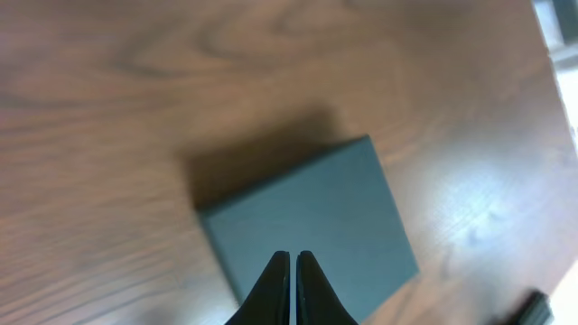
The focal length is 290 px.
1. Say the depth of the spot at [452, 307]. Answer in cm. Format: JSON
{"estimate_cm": 49.0}
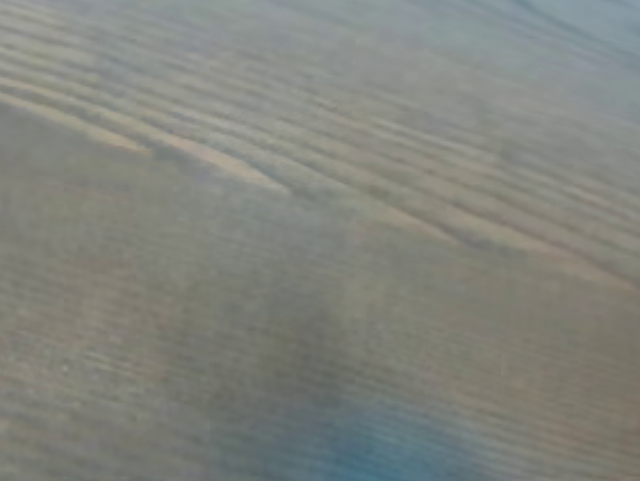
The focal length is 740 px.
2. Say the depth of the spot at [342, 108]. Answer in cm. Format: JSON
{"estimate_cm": 36.8}
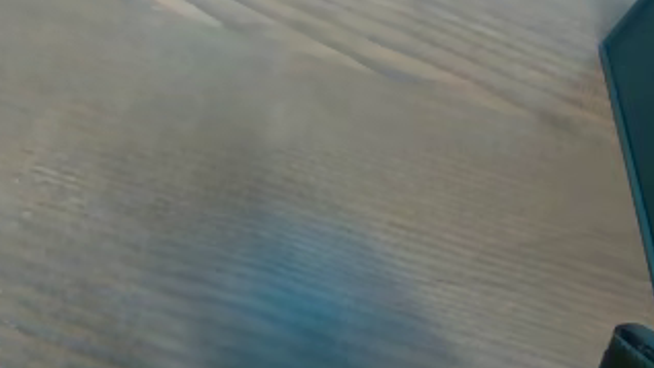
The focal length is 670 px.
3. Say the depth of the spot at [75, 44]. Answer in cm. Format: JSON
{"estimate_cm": 27.5}
